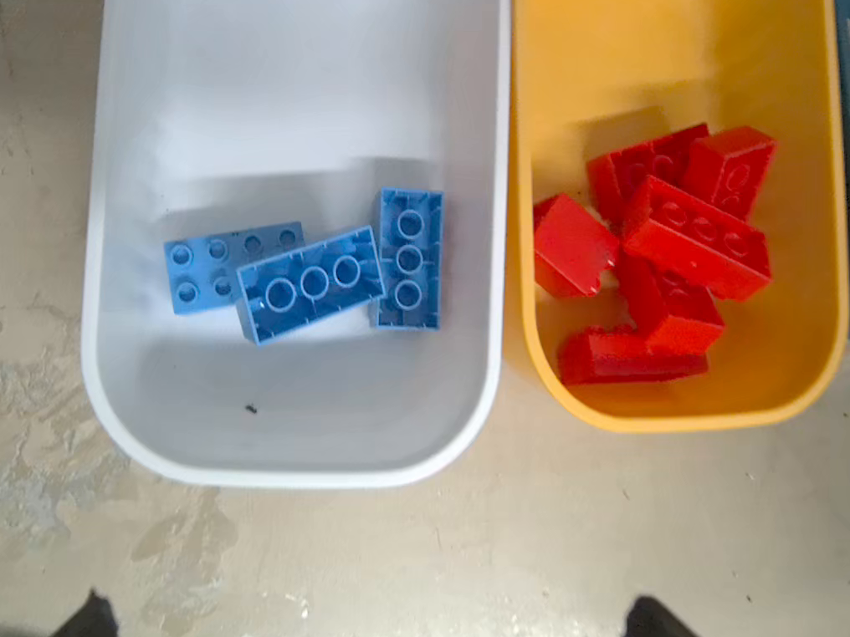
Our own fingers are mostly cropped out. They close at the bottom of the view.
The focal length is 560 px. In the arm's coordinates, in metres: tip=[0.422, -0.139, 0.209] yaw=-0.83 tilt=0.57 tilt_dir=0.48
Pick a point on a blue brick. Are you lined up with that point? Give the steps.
Blue brick: at (314, 282)
Where the gripper would land: (311, 471)
Offset right in the picture ~ 0.003 m
Offset up in the picture ~ 0.072 m
Picture right, in the arm's axes = (cos(yaw), sin(yaw)) = (cos(-0.83), sin(-0.83)) = (0.675, -0.738)
Picture up, in the arm's axes = (-sin(yaw), cos(yaw)) = (0.738, 0.675)
Move = offset right * picture right + offset up * picture up = 0.003 * (0.675, -0.738) + 0.072 * (0.738, 0.675) = (0.055, 0.046) m
New position = tip + move = (0.422, -0.139) + (0.055, 0.046) = (0.477, -0.093) m
Length of the move = sqrt(0.055**2 + 0.046**2) = 0.072 m
Lined up (within 0.02 m)? 0.072 >= 0.02, so no
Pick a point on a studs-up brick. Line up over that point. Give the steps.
Studs-up brick: at (683, 236)
Where the gripper would land: (311, 471)
Offset right in the picture ~ 0.167 m
Offset up in the picture ~ 0.091 m
Picture right, in the arm's axes = (cos(yaw), sin(yaw)) = (cos(-0.83), sin(-0.83)) = (0.675, -0.738)
Picture up, in the arm's axes = (-sin(yaw), cos(yaw)) = (0.738, 0.675)
Move = offset right * picture right + offset up * picture up = 0.167 * (0.675, -0.738) + 0.091 * (0.738, 0.675) = (0.180, -0.062) m
New position = tip + move = (0.422, -0.139) + (0.180, -0.062) = (0.602, -0.201) m
Length of the move = sqrt(0.180**2 + (-0.062)**2) = 0.190 m
Lined up before moving (within 0.02 m)? 0.190 >= 0.02, so no
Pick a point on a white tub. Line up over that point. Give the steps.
White tub: at (304, 38)
Where the gripper would land: (311, 471)
Offset right in the picture ~ 0.000 m
Offset up in the picture ~ 0.194 m
Picture right, in the arm's axes = (cos(yaw), sin(yaw)) = (cos(-0.83), sin(-0.83)) = (0.675, -0.738)
Picture up, in the arm's axes = (-sin(yaw), cos(yaw)) = (0.738, 0.675)
Move = offset right * picture right + offset up * picture up = 0.000 * (0.675, -0.738) + 0.194 * (0.738, 0.675) = (0.143, 0.131) m
New position = tip + move = (0.422, -0.139) + (0.143, 0.131) = (0.565, -0.008) m
Length of the move = sqrt(0.143**2 + 0.131**2) = 0.194 m
Lined up before moving (within 0.02 m)? 0.194 >= 0.02, so no
